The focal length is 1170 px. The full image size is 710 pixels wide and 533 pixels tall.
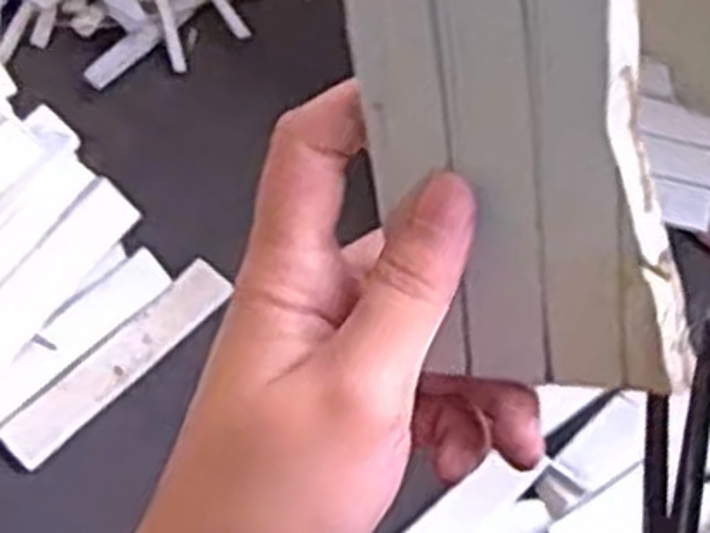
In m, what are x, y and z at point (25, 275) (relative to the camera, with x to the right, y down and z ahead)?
(-0.131, 0.003, 0.484)

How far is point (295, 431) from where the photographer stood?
0.255 metres

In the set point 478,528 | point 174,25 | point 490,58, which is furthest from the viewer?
point 174,25

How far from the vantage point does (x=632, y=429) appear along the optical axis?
47.1cm

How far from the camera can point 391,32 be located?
0.840ft

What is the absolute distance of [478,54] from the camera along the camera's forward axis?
252mm

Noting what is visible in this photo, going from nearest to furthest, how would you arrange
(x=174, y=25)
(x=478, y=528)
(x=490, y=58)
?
(x=490, y=58) < (x=478, y=528) < (x=174, y=25)

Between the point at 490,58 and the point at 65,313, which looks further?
the point at 65,313

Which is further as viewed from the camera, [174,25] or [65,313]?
[174,25]

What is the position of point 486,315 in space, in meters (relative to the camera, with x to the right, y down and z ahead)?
(0.032, 0.012, 0.280)

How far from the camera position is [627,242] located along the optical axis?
25.6 cm

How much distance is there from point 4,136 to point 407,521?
0.223 metres

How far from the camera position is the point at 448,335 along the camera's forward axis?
0.943 feet

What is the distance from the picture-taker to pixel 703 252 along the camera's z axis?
20.26 inches

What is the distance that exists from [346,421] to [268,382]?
2.0cm

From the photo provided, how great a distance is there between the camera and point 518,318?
27.6 centimetres

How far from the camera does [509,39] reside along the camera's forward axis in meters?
0.248

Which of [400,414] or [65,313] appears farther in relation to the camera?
[65,313]

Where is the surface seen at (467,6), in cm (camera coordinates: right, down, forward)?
(2.4, -5.5, 24.7)

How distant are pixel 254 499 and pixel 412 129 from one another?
0.089 metres

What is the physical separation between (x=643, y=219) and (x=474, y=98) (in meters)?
0.046

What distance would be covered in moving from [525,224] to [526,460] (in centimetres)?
5.5

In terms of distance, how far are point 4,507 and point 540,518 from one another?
0.684ft
